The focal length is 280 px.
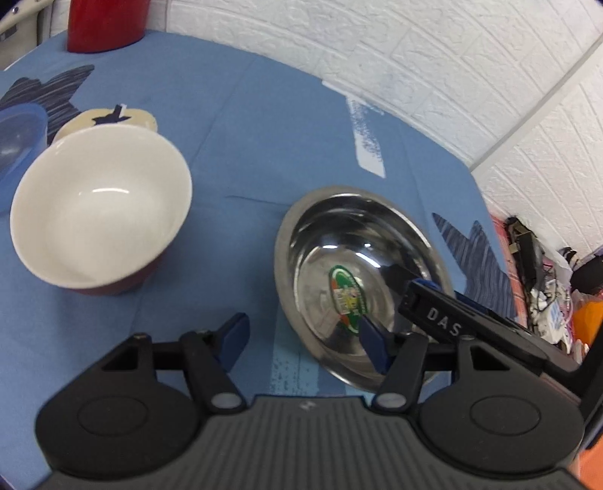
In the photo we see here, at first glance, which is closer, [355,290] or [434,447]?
[434,447]

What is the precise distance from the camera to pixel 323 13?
0.310m

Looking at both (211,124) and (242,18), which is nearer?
(211,124)

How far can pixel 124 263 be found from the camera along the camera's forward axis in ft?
0.478

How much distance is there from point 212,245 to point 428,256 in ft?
0.532

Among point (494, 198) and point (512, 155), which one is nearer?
point (512, 155)

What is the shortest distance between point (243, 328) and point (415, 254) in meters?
0.148

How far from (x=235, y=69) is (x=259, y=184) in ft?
0.715

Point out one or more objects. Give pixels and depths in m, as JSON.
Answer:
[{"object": "round green sticker", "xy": [347, 298], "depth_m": 0.210}, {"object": "shiny steel bowl", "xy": [324, 211], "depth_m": 0.201}]

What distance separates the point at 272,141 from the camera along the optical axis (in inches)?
10.63

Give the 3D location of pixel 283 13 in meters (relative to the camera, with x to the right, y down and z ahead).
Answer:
(-0.042, -0.361, 0.312)

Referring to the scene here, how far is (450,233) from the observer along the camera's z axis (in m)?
0.337

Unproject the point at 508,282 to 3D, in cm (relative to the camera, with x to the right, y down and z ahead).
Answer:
(31.0, 5.0, 36.1)

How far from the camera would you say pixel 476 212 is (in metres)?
0.416

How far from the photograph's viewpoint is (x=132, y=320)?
0.460 ft

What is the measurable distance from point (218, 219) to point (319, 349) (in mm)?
122

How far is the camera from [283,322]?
18.4 cm

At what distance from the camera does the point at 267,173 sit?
0.804 feet
